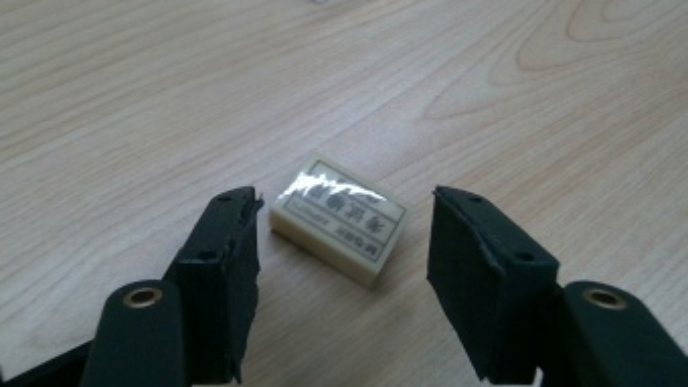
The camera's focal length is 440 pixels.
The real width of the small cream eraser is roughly 32 mm.
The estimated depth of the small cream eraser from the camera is 115 mm.
